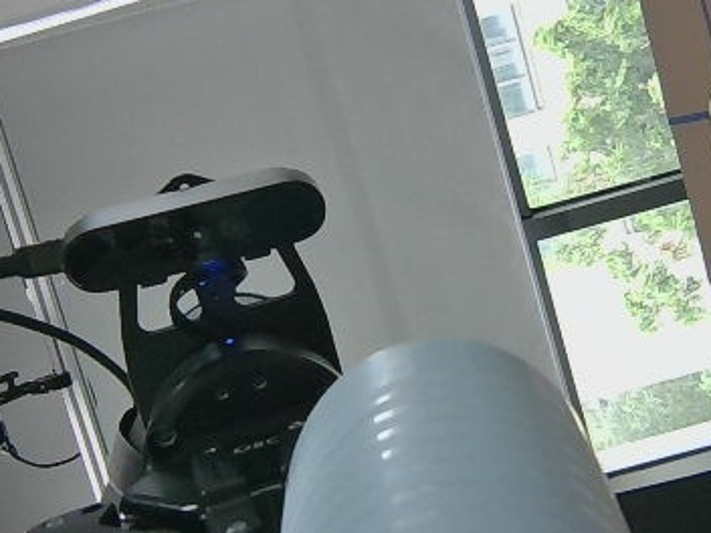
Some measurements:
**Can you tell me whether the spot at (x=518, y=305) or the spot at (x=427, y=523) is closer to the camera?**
The spot at (x=427, y=523).

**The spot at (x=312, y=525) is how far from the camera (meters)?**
0.14 m.

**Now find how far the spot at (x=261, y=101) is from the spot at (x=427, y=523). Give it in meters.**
2.15 m.

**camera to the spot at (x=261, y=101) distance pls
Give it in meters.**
2.22 m.

